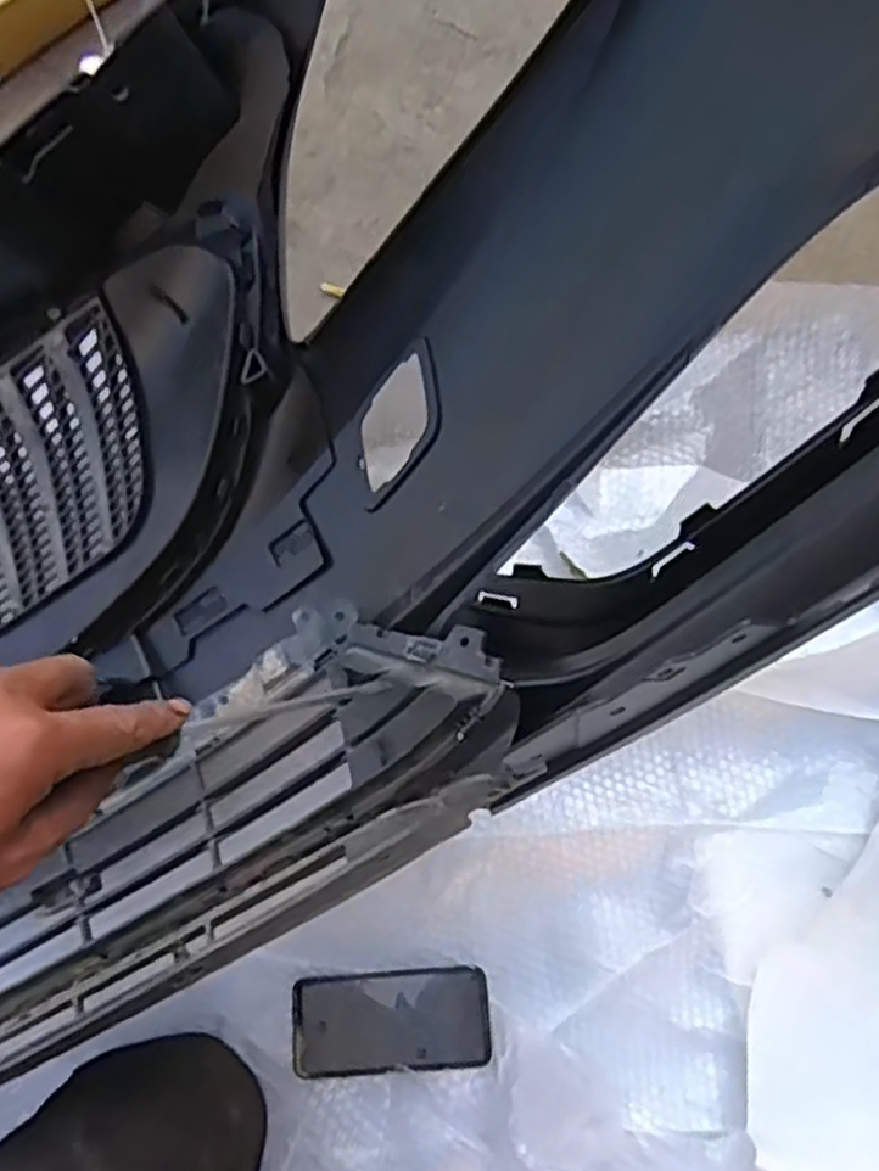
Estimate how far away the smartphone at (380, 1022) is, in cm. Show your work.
Opposite edges: (292, 1032), (490, 1017)
Physical size parallel to the image plane ≈ 16.4 cm
Size in pixels = sqrt((490 - 292)^2 + (1032 - 1017)^2) = 199 px
Focal length ≈ 880 px
Depth = focal length * physical size / size in pixels = 880 * 16.4 / 199 = 72.5 cm
